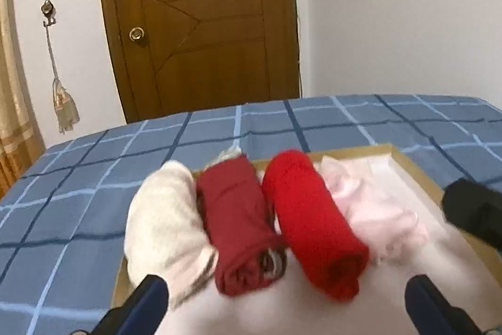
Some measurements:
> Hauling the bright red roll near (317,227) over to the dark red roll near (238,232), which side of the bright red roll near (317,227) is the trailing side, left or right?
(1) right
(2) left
1
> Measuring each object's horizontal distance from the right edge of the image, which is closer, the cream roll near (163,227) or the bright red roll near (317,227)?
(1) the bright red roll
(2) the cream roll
1
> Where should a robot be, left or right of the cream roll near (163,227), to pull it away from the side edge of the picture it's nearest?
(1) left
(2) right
2
